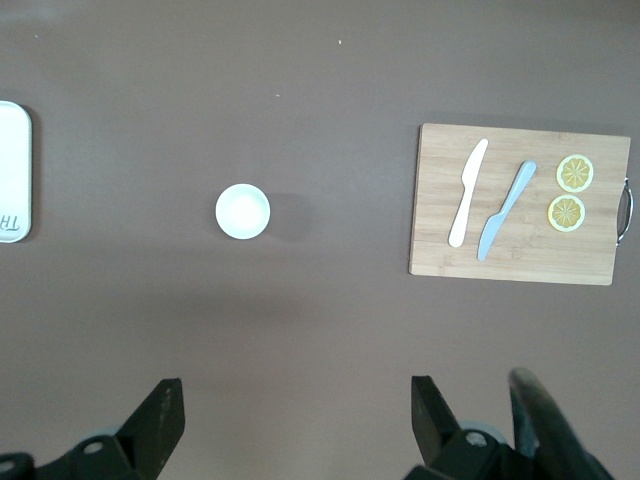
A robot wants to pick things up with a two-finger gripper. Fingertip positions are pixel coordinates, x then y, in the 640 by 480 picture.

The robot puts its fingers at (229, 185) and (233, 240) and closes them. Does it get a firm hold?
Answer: Yes

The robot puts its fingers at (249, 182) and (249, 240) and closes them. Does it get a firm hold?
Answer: Yes

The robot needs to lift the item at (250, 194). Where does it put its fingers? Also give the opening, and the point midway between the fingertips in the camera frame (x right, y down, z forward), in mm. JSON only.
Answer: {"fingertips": [[244, 181], [248, 241]], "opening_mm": 90, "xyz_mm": [-116, -46, 588]}

